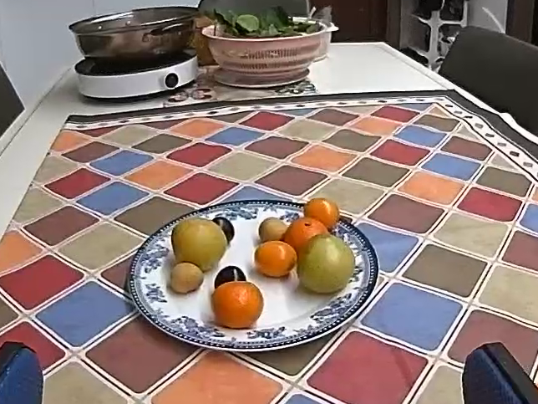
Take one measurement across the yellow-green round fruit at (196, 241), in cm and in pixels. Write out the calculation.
Physical size ≈ 4.9 cm
Edges: (171, 232), (224, 252)
Apparent size = √((224 - 171)² + (252 - 232)²) = 57 px
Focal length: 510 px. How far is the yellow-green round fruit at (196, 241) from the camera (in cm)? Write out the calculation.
Depth = focal length · physical size / apparent size = 510 · 4.9 / 57 = 43.8 cm
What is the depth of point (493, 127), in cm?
75.6
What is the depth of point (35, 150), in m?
0.749
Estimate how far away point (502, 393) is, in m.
0.091
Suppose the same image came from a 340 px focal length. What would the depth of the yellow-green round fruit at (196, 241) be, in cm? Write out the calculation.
Depth = focal length · physical size / apparent size = 340 · 4.9 / 57 = 29.2 cm
